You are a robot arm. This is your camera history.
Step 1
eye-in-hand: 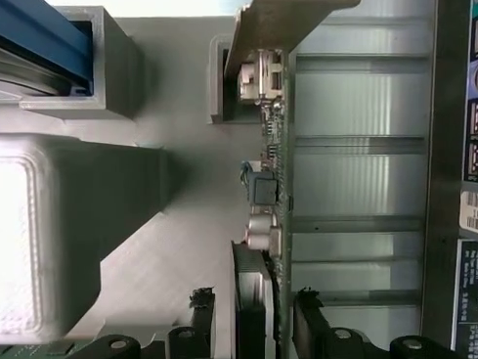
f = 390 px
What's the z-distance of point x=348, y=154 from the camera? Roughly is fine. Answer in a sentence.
Point x=348, y=154 is at a depth of 19 centimeters.
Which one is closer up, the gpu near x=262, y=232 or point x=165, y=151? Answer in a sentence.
Of the two, the gpu near x=262, y=232 and point x=165, y=151, the one nearest the camera is the gpu near x=262, y=232.
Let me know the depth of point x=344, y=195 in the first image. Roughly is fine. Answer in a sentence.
Relative to the camera, point x=344, y=195 in the first image sits at a depth of 20 centimeters.
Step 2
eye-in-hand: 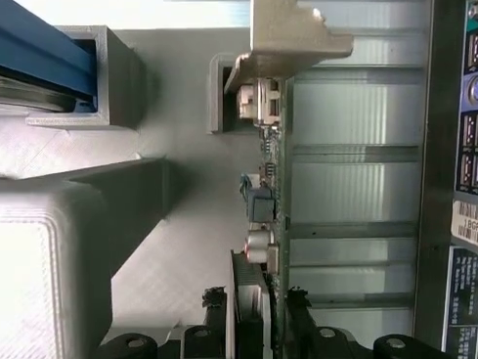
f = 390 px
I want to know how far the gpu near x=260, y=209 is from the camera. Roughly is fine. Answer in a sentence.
From where the picture was taken, the gpu near x=260, y=209 is about 12 centimeters away.
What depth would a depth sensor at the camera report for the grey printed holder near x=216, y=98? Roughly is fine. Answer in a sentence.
The distance between the camera and the grey printed holder near x=216, y=98 comes out to 15 centimeters.
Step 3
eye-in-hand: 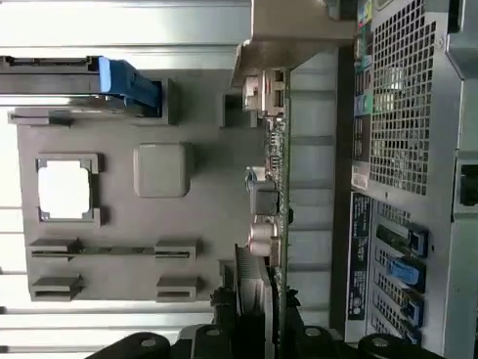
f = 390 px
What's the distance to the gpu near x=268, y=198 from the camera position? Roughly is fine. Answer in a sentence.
In camera coordinates, the gpu near x=268, y=198 has a depth of 13 centimeters.
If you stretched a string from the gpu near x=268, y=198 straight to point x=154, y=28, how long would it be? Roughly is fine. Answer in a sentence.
Between the gpu near x=268, y=198 and point x=154, y=28, the distance is 26 centimeters.
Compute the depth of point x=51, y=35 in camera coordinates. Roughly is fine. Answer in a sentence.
From the viewpoint of this photo, point x=51, y=35 is 34 centimeters away.
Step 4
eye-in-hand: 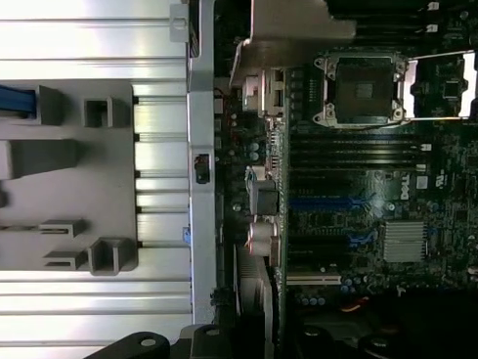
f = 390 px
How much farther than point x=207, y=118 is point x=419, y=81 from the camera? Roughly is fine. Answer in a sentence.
The depth gap between point x=207, y=118 and the farther point x=419, y=81 is 15 centimeters.
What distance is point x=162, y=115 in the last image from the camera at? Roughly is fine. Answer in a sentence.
Point x=162, y=115 in the last image has a depth from the camera of 42 centimeters.
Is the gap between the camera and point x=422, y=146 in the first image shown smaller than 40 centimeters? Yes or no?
Yes.
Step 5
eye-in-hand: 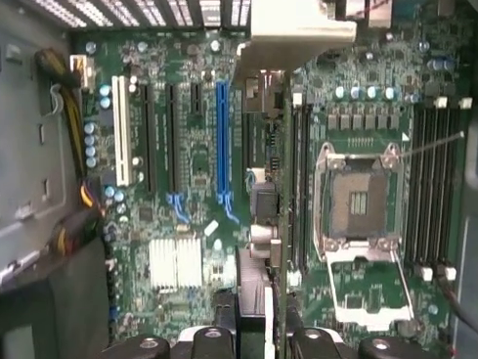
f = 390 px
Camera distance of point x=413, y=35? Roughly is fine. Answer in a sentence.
In this image, the depth of point x=413, y=35 is roughly 32 centimeters.
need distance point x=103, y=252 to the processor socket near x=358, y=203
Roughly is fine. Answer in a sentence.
distance from point x=103, y=252 to the processor socket near x=358, y=203 is roughly 22 centimeters
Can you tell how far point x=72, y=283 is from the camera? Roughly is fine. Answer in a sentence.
Point x=72, y=283 appears at a camera distance of 25 centimeters.
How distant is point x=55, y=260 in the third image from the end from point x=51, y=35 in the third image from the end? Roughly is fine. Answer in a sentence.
Measured in 3D, the distance from point x=51, y=35 in the third image from the end to point x=55, y=260 in the third image from the end is 20 centimeters.
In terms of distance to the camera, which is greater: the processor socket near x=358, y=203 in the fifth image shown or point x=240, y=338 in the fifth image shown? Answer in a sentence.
For the processor socket near x=358, y=203 in the fifth image shown versus point x=240, y=338 in the fifth image shown, the deeper object is the processor socket near x=358, y=203 in the fifth image shown.
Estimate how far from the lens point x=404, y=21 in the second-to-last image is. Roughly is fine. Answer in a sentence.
Measured from the camera, point x=404, y=21 in the second-to-last image is 39 centimeters away.
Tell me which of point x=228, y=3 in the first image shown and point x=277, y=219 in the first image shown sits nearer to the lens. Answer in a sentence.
Comparing point x=228, y=3 in the first image shown and point x=277, y=219 in the first image shown, the smaller distance from the camera belongs to point x=277, y=219 in the first image shown.
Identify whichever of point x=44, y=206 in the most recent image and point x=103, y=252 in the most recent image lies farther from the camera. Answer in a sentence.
Ranking point x=44, y=206 in the most recent image and point x=103, y=252 in the most recent image by depth, the farther comes out as point x=103, y=252 in the most recent image.
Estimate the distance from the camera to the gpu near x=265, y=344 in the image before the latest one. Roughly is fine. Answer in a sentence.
The z-distance from the camera to the gpu near x=265, y=344 in the image before the latest one is 12 centimeters.
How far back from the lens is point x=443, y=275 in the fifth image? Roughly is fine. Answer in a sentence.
The z-distance from the camera to point x=443, y=275 in the fifth image is 33 centimeters.
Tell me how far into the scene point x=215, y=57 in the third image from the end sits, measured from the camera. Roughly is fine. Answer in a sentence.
From where the picture was taken, point x=215, y=57 in the third image from the end is about 34 centimeters away.
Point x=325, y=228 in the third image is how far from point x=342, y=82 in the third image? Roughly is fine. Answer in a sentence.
The estimated distance from point x=325, y=228 in the third image to point x=342, y=82 in the third image is 13 centimeters.
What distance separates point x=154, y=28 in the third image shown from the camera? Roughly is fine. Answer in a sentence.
From the lens, point x=154, y=28 in the third image shown is about 34 centimeters away.
